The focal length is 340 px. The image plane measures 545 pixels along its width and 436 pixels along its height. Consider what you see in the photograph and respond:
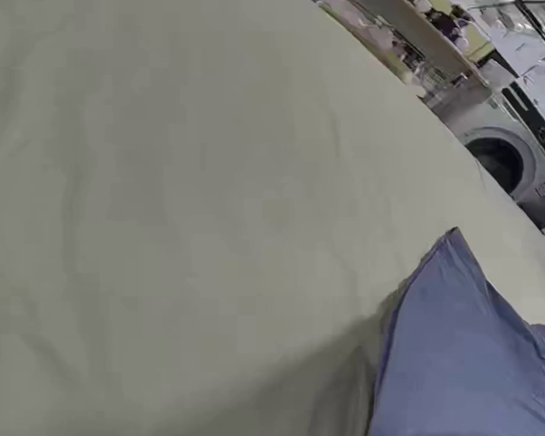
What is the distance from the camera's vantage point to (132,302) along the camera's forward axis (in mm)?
167

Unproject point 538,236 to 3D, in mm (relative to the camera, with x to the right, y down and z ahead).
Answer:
(861, 19, 874)

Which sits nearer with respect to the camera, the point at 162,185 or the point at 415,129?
the point at 162,185

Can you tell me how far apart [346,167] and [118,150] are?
0.24 m

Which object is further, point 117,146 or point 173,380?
point 117,146

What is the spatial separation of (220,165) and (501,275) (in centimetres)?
50.2

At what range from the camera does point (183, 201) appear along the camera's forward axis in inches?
8.79

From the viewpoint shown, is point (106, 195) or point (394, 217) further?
point (394, 217)

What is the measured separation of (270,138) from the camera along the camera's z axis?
1.047ft

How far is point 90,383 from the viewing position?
13.3 cm

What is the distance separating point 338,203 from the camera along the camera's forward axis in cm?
31.7

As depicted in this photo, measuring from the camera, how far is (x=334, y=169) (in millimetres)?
351

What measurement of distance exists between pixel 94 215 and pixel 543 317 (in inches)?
29.94

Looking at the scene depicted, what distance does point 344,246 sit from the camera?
0.932ft

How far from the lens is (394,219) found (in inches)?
14.49

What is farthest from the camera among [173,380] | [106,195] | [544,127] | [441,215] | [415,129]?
[544,127]

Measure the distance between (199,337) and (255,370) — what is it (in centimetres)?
3.7

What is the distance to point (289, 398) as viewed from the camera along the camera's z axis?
0.577 ft

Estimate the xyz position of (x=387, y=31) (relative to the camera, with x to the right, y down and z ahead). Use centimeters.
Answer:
(55.9, -109.2, 169.8)

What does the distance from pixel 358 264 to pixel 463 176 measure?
542mm

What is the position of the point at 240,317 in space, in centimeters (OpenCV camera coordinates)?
(-2.0, 5.8, 19.4)

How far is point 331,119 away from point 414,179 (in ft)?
0.53

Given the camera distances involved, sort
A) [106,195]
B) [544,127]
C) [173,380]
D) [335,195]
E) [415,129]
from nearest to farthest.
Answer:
[173,380] → [106,195] → [335,195] → [415,129] → [544,127]
